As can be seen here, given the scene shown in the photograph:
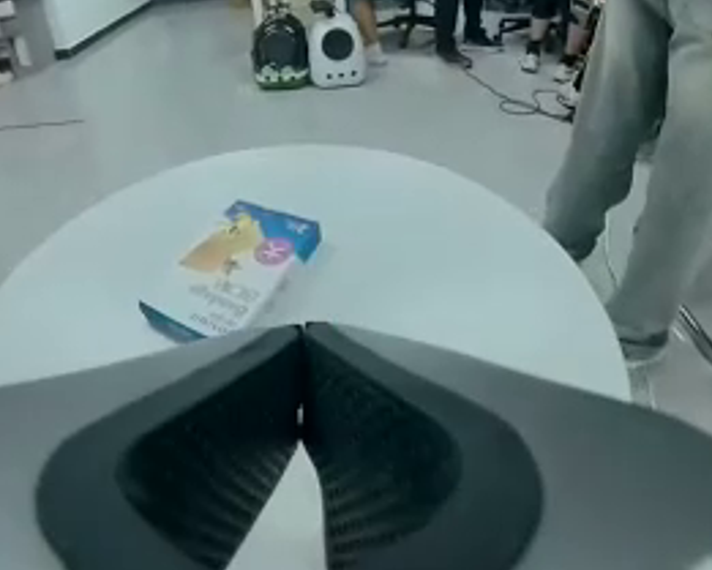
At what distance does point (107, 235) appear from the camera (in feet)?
1.230

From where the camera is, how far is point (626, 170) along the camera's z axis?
33.35 inches

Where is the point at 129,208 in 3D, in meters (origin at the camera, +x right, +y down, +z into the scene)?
(-0.240, -0.069, 0.400)

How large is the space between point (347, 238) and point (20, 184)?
194.9 cm

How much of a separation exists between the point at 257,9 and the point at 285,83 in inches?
20.35

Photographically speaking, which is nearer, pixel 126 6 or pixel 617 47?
pixel 617 47

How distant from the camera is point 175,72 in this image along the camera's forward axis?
2378 mm

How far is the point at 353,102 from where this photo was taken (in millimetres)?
2013

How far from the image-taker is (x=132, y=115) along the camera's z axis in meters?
1.951

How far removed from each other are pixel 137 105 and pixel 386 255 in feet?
7.708

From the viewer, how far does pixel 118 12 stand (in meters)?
3.359

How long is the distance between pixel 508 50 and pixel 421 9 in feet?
3.159

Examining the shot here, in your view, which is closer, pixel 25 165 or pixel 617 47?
pixel 617 47

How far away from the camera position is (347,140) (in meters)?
1.762

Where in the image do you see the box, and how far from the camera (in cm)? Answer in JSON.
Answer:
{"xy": [235, 263], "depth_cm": 32.8}

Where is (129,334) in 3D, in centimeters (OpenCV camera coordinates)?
(-17.1, 4.7, 30.5)

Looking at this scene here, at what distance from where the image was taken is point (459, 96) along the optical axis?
203.5 centimetres
